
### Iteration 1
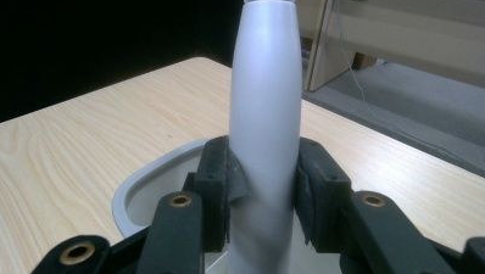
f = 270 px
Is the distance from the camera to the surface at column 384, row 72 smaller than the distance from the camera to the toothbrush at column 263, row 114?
Nope.
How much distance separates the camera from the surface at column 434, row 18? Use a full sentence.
Seen from the camera, the surface at column 434, row 18 lies at a depth of 127.4 cm.
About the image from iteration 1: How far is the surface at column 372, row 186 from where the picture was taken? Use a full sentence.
The camera sees the surface at column 372, row 186 at a depth of 29.0 cm.

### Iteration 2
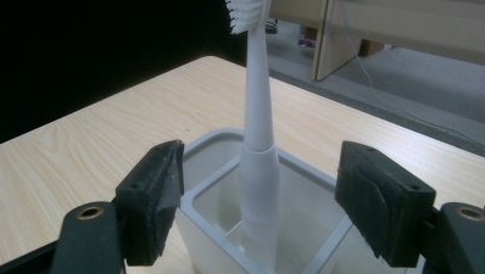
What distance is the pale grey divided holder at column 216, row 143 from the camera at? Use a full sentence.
The pale grey divided holder at column 216, row 143 lies at roughly 20.8 cm from the camera.
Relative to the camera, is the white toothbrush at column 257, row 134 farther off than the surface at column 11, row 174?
Nope.
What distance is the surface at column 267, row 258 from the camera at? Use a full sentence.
The distance between the lens and the surface at column 267, row 258 is 18.6 cm.
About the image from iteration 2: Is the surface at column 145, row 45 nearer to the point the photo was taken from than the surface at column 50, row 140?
Nope.
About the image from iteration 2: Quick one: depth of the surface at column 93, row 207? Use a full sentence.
From where the picture was taken, the surface at column 93, row 207 is about 6.4 cm away.
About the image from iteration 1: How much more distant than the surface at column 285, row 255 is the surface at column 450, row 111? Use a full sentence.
The range offset of the surface at column 450, row 111 beyond the surface at column 285, row 255 is 172.0 cm.
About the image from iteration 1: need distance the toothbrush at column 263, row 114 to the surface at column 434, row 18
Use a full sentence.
The surface at column 434, row 18 lies at a distance from the toothbrush at column 263, row 114 of about 158.9 cm.
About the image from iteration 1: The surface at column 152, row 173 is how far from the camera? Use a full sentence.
Relative to the camera, the surface at column 152, row 173 sits at a depth of 14.4 cm.
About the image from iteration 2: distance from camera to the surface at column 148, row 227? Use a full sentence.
Along the camera's viewing axis, the surface at column 148, row 227 is 6.7 cm out.
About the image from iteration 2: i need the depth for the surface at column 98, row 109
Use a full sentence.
The surface at column 98, row 109 appears at a camera distance of 44.3 cm.
